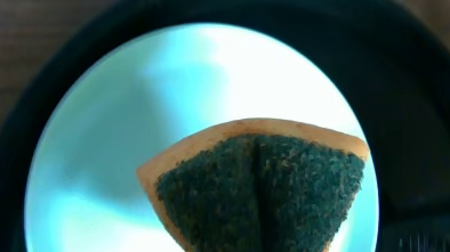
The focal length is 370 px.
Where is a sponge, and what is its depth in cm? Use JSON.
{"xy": [252, 184], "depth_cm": 8.0}
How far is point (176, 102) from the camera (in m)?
0.201
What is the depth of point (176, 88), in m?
0.201
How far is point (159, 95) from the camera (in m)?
0.197
